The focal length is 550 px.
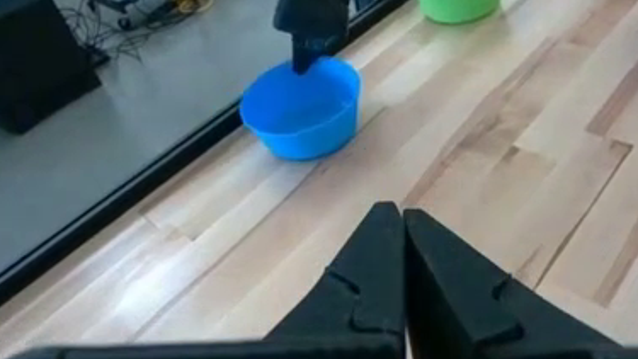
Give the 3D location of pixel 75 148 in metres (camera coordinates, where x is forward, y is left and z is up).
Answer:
(2.367, 1.013, 0.132)

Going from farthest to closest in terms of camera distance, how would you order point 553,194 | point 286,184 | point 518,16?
point 518,16 → point 286,184 → point 553,194

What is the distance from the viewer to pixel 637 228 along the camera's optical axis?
376mm

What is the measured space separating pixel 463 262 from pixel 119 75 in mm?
2922

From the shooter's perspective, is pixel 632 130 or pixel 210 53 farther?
pixel 210 53

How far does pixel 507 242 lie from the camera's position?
15.77 inches

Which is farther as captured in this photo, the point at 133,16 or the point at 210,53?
the point at 133,16

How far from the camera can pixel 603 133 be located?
452 mm

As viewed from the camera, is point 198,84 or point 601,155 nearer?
point 601,155

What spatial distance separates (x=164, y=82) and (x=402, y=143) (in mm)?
2275

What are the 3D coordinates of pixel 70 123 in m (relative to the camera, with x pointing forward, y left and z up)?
(2.544, 1.116, 0.257)

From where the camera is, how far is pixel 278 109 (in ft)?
1.854

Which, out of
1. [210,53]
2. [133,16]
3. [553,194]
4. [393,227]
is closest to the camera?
[393,227]

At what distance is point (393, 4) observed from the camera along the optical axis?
2.338 ft

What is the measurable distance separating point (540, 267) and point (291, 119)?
0.286 metres

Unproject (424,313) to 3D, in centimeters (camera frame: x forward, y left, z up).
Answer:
(8.3, -1.6, -2.0)

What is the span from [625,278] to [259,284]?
0.855 ft

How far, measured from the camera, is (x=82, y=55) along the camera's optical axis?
2.662m

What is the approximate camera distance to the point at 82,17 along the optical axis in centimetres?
319.5

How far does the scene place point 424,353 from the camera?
85 millimetres

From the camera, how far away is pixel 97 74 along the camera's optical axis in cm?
284.7

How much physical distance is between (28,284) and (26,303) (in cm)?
2.2

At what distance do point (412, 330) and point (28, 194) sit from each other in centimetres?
241.0
